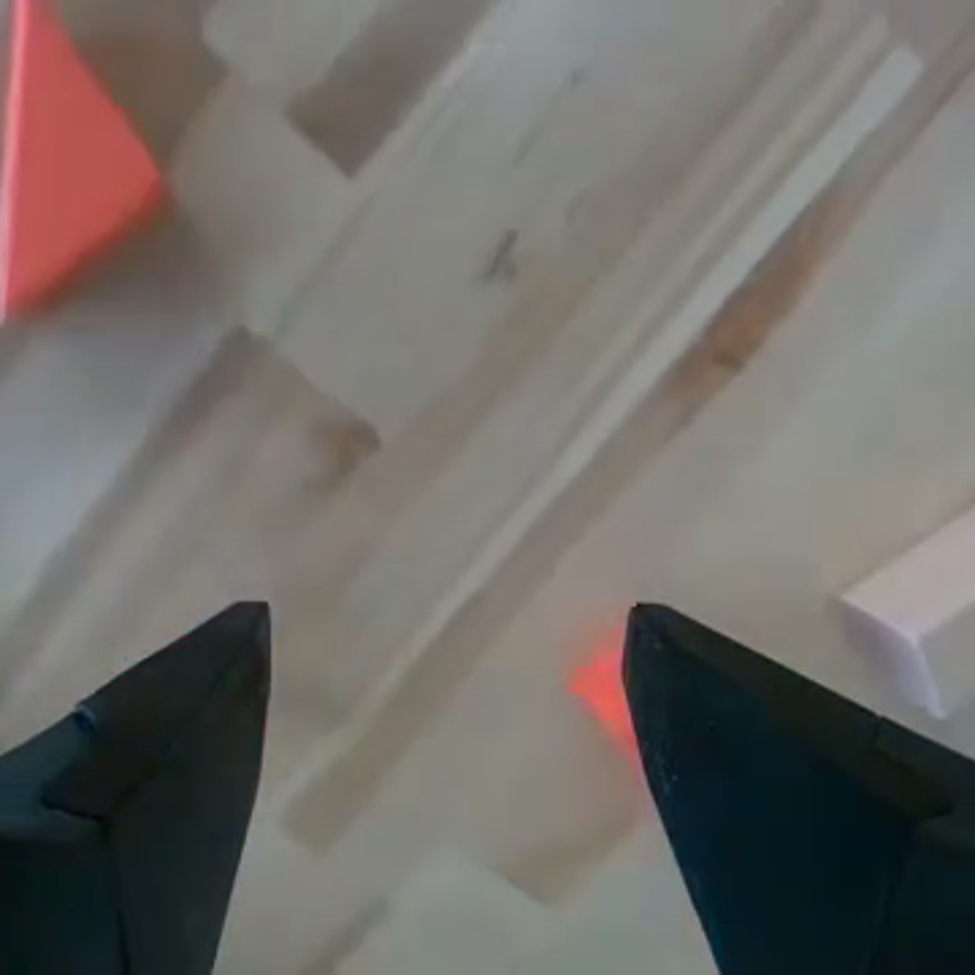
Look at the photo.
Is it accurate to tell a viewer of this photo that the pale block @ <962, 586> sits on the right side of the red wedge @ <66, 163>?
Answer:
yes
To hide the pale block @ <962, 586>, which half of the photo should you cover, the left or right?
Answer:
right
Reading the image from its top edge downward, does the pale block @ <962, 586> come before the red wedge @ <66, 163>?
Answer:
no
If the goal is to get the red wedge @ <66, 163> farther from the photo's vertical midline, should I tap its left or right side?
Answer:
right
